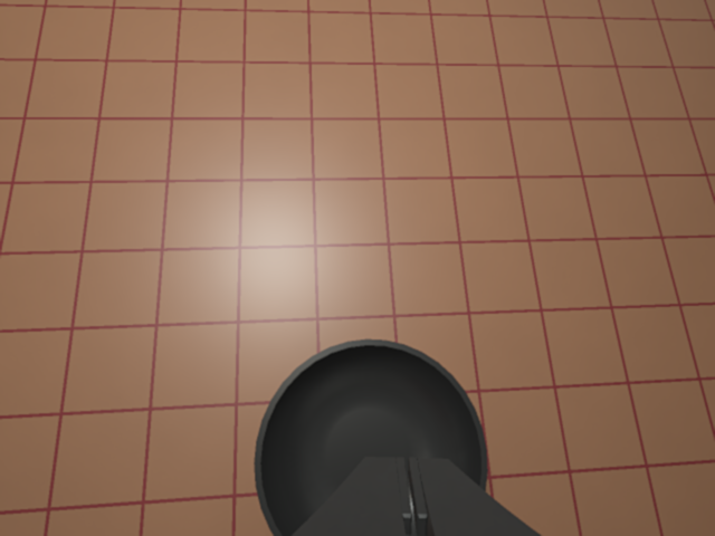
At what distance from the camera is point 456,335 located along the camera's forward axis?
0.858 ft

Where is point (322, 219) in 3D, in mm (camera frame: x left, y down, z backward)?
(21, -29, -276)

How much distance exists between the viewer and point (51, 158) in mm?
275

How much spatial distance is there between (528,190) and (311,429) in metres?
0.20

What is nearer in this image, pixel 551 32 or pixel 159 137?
pixel 159 137

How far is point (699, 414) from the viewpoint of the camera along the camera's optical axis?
0.850 ft

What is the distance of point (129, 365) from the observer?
243mm

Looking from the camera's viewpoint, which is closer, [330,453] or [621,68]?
[330,453]

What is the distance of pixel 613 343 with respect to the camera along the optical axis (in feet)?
0.88

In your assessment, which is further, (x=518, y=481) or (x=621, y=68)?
(x=621, y=68)

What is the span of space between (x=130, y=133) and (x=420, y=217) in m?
0.19

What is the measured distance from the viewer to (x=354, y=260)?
270 mm

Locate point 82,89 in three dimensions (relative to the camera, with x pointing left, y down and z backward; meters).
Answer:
(0.175, -0.113, -0.290)

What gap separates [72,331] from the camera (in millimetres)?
246

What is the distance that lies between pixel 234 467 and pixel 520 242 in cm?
20.7

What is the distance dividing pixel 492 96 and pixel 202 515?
12.05 inches

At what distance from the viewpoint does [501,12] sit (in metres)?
0.34
